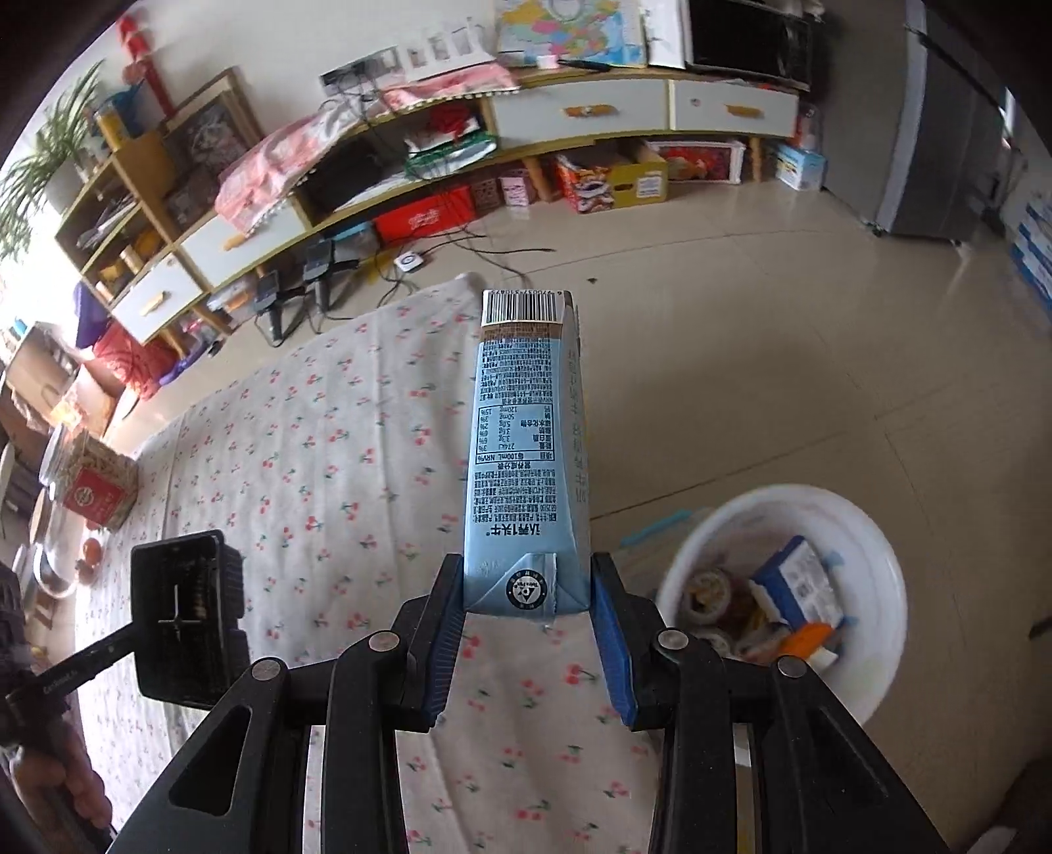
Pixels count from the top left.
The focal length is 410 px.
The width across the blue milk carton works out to 1.3 inches.
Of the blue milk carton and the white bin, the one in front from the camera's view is the blue milk carton.
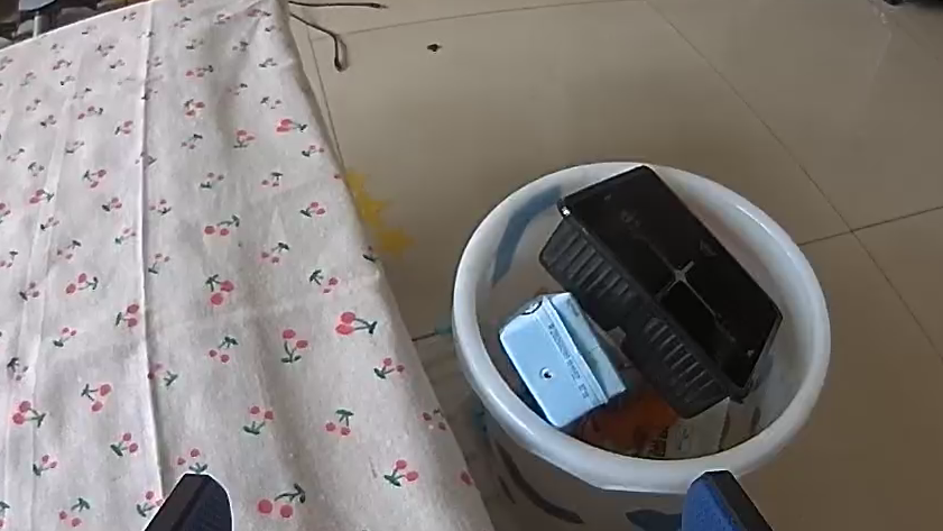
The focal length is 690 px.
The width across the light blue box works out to 1.5 inches.
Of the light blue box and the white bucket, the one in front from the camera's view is the light blue box.
